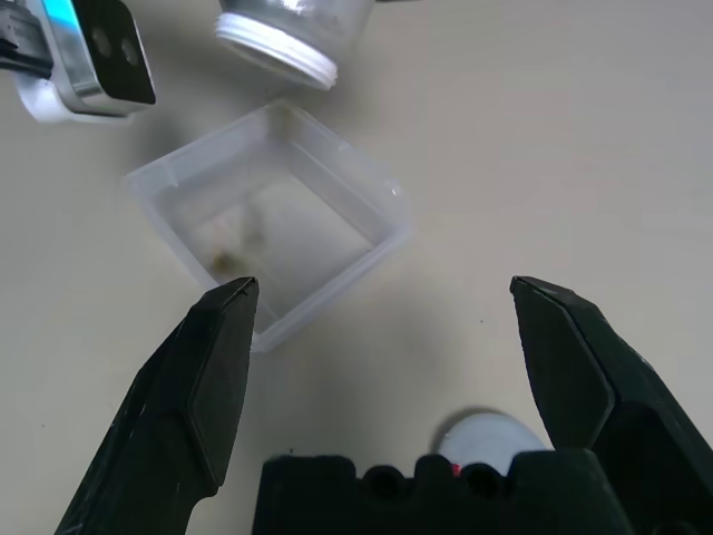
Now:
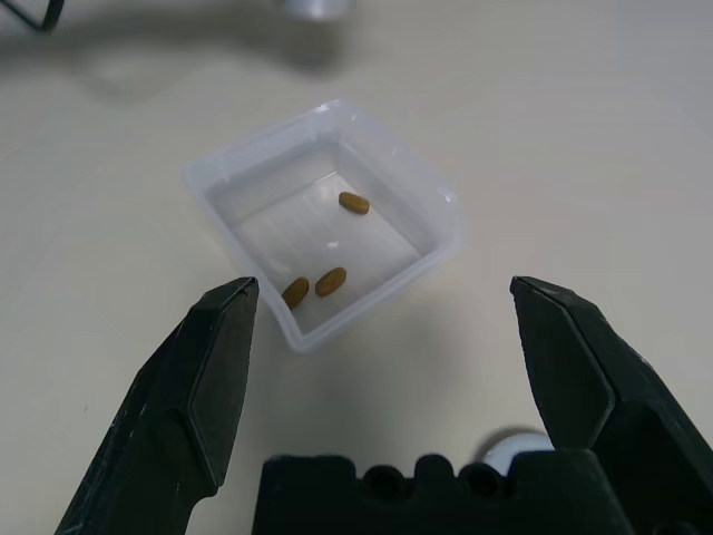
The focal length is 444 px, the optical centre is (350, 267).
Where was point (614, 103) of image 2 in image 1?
[551, 91]
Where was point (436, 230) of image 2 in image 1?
[387, 220]
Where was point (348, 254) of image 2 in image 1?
[301, 249]
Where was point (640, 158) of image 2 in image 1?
[577, 142]
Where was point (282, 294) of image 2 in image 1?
hidden
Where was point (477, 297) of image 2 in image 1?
[430, 281]
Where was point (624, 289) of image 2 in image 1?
[569, 264]
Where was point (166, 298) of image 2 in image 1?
[117, 305]
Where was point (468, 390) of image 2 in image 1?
[426, 372]
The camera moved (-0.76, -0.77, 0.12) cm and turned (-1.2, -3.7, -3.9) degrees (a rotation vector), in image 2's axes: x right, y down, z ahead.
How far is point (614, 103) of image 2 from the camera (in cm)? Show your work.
In image 1: (551, 91)
Lens distortion: small
Without the rotation = (551, 91) rotated by (1.2, 3.7, 3.9) degrees = (601, 90)
Parallax in x = 601 − 614 = -13 px
Pixels from centre = 601 − 350 = 251 px
Depth = (focal length × move right − pixels from centre × move ahead) ÷ parallax = (444 × (-0.76) − 251 × 0.12) ÷ (-13) = (-337.44 − 30.12) ÷ (-13) = -367.56 ÷ (-13) = 28.3 cm
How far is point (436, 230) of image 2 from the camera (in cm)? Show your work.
In image 1: (387, 220)
Lens distortion: small
Without the rotation = (387, 220) rotated by (1.2, 3.7, 3.9) degrees = (420, 214)
Parallax in x = 420 − 436 = -16 px
Pixels from centre = 420 − 350 = 70 px
Depth = (focal length × move right − pixels from centre × move ahead) ÷ parallax = (444 × (-0.76) − 70 × 0.12) ÷ (-16) = (-337.44 − 8.4) ÷ (-16) = -345.84 ÷ (-16) = 21.6 cm
